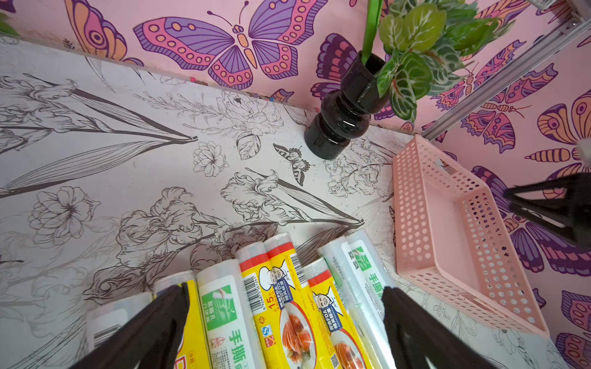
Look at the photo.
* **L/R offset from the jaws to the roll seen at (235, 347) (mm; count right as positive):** -48
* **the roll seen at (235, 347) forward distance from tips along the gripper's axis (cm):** 5
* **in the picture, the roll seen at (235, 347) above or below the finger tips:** below
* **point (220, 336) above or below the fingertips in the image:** below
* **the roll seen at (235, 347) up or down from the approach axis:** down
